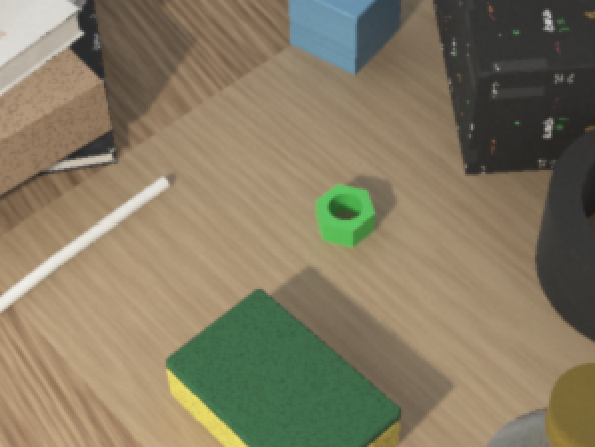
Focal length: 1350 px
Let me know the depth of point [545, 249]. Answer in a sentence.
It's about 637 millimetres away.
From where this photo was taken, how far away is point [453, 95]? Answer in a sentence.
I'd say 717 millimetres.
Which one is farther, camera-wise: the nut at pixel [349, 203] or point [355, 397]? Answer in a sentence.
The nut at pixel [349, 203] is further away.
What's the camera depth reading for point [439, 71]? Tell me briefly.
741 millimetres.
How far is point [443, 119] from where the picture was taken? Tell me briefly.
720 millimetres, roughly.
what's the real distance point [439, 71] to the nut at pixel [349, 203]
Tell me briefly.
Estimated: 108 millimetres.
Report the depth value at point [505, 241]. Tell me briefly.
Maybe 671 millimetres.
